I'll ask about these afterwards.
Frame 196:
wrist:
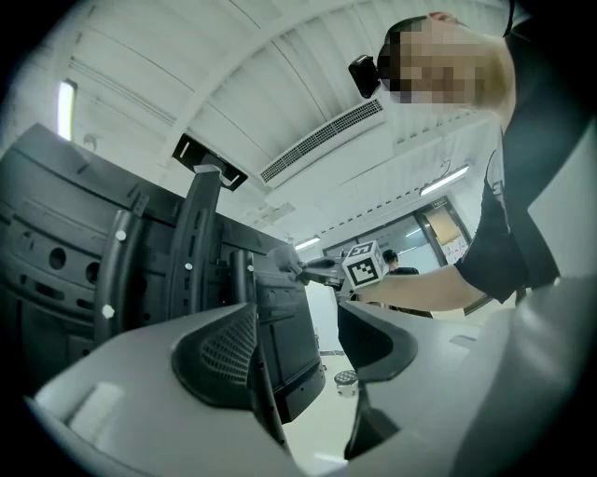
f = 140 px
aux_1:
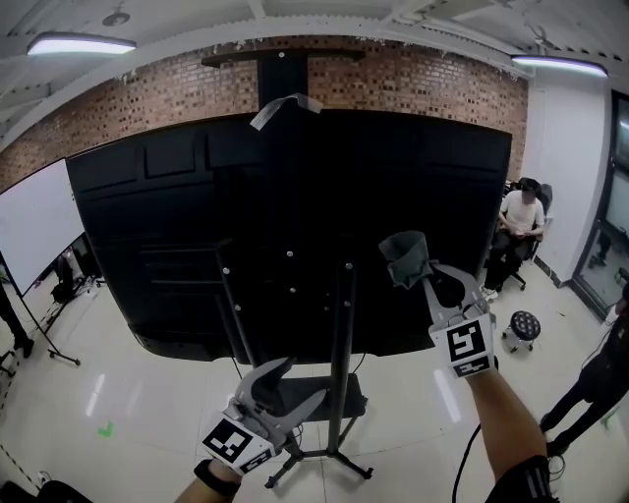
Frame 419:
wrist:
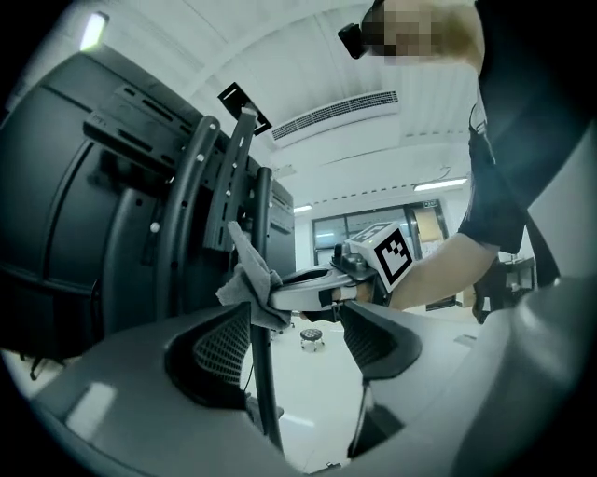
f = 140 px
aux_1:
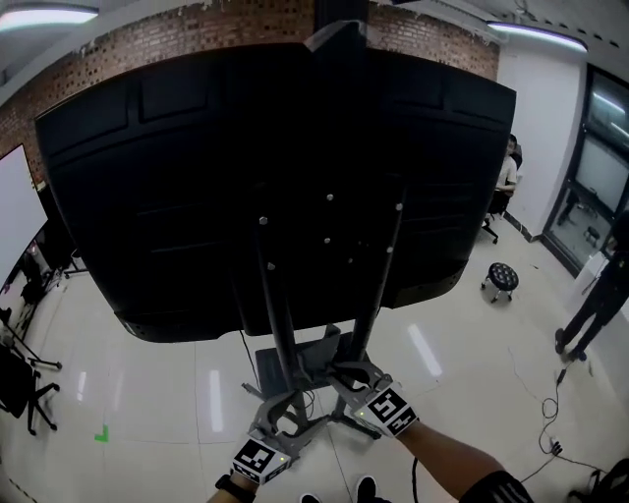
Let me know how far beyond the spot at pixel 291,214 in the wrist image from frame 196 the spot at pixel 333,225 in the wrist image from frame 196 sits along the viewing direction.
Approximately 1.06 metres
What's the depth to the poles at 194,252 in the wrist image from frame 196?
Approximately 0.23 metres
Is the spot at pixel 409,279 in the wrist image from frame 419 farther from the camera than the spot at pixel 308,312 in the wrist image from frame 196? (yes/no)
No
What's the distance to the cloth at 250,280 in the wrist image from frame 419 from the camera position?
Approximately 0.14 metres
